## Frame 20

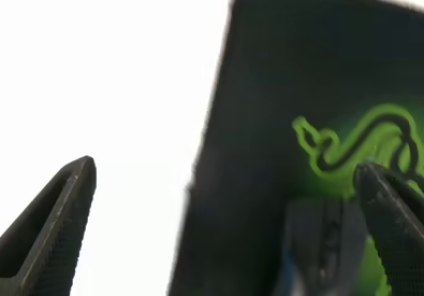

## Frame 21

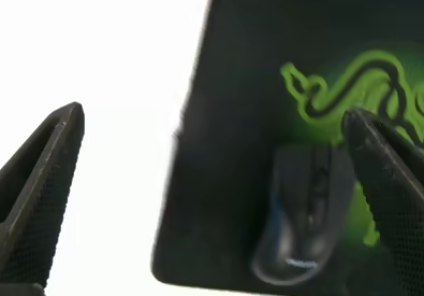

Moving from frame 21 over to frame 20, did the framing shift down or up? Up
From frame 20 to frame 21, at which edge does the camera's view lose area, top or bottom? Top
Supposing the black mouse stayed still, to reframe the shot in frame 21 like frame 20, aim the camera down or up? Up
